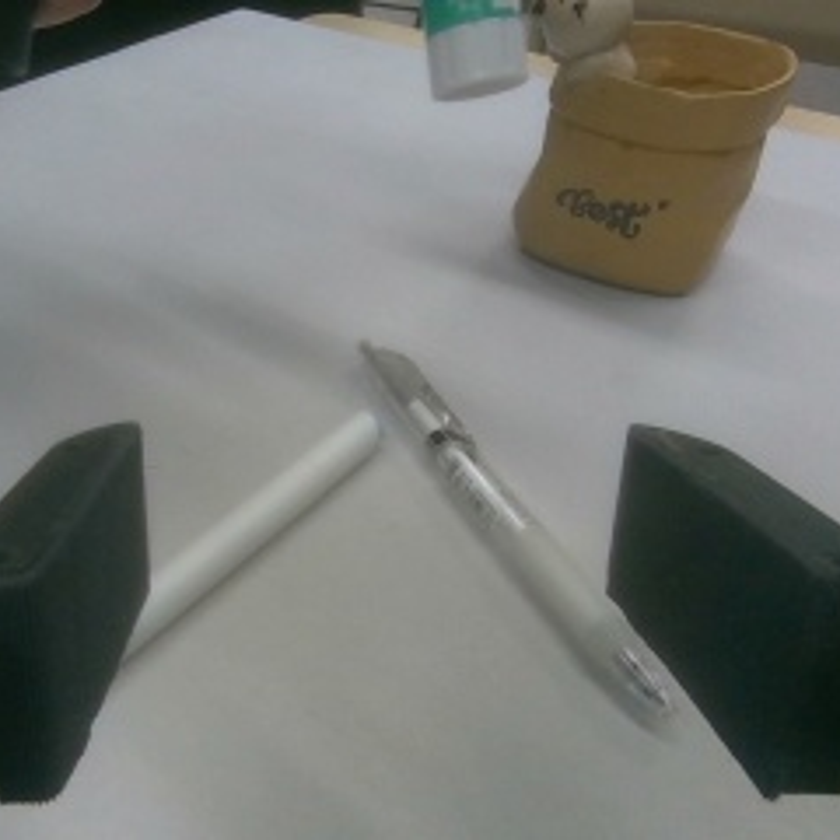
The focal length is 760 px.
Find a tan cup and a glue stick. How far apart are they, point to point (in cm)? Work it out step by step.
Tan cup: at (635, 197), depth ≈ 26.5 cm
Glue stick: at (474, 64), depth ≈ 19.3 cm
Gap across the image ≈ 7.3 cm
Depth gap = 26.5 - 19.3 = 7.2 cm
Distance = √(gap across the image² + depth gap²) = √(7.3² + 7.2²) = 10.3 cm
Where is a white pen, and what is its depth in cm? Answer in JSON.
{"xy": [575, 607], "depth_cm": 18.8}
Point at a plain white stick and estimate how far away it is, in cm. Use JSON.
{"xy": [271, 509], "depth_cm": 20.8}
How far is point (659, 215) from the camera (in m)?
0.265
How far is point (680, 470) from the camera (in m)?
0.088
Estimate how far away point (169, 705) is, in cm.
17.6
